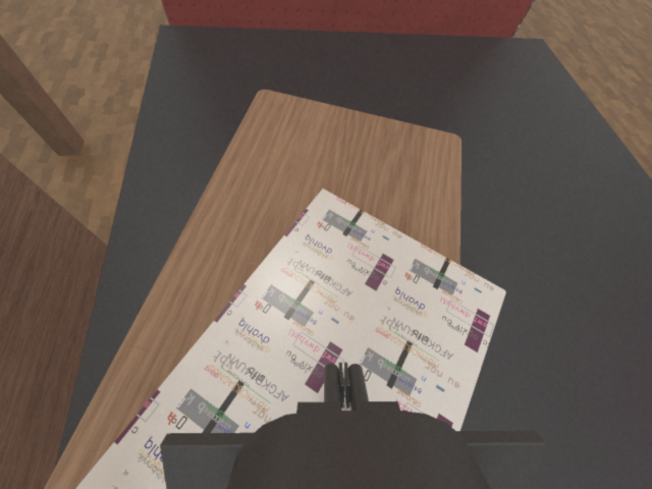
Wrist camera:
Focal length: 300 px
the spot at (x=234, y=91) z-depth ... 13.3 inches
depth of the spot at (x=535, y=427) ... 8.2 inches
the book at (x=312, y=323) depth ... 7.6 inches
closer one (the spot at (x=6, y=58), the spot at (x=418, y=229)) ... the spot at (x=418, y=229)
distant one of the spot at (x=2, y=447), the spot at (x=596, y=422) ... the spot at (x=2, y=447)
